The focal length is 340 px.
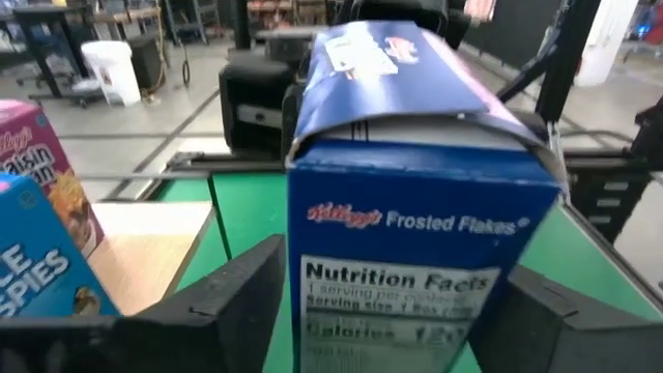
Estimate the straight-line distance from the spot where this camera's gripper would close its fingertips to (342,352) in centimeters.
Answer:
3.4

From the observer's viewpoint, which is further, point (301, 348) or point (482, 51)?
point (482, 51)

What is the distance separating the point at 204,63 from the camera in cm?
485.0

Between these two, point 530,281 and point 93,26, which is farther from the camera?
point 93,26

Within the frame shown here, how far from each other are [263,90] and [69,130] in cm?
374.3

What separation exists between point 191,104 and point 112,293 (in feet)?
12.152

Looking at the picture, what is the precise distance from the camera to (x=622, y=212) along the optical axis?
692 mm

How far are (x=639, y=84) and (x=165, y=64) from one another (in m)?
5.960

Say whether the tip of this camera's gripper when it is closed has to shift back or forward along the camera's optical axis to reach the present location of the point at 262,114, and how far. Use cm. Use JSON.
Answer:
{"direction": "forward", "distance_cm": 9.0}

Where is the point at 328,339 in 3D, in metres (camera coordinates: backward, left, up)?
(-0.081, 0.001, -0.036)

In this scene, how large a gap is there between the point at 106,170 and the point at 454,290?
2.879m

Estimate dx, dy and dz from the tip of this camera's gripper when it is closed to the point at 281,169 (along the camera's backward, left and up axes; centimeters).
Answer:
(-56.9, 11.8, 6.0)

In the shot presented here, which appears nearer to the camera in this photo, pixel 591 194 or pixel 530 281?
pixel 530 281

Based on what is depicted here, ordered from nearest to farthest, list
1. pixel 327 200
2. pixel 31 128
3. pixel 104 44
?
pixel 327 200
pixel 31 128
pixel 104 44

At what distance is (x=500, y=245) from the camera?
6.0 centimetres

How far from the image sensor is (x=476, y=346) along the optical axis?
0.085 m

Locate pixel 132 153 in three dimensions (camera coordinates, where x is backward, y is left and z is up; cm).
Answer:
(-260.8, 158.6, 28.1)

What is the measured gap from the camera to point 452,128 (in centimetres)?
6.0

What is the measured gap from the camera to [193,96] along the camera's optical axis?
3746 millimetres

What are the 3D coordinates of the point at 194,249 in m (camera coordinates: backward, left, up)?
(-0.294, 0.123, -0.052)

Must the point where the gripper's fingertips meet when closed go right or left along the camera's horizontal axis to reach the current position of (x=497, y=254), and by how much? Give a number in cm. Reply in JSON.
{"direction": "right", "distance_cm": 2.0}

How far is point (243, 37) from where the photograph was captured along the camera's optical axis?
104.1 centimetres

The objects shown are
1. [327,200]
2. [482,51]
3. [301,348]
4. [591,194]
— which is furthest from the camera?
[482,51]

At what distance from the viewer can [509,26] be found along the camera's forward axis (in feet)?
13.314

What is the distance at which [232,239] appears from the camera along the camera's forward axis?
515 mm

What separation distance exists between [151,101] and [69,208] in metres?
3.988

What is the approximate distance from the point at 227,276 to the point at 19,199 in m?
0.127
